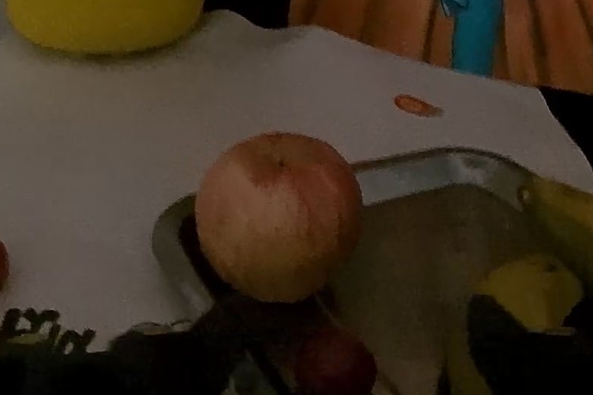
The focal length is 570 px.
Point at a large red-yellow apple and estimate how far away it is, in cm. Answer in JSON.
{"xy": [277, 209], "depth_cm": 18.5}
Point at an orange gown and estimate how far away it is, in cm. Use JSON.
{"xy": [591, 33], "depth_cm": 80.4}
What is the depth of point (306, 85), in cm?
42.4
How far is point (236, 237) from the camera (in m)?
0.187
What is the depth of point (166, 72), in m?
0.405
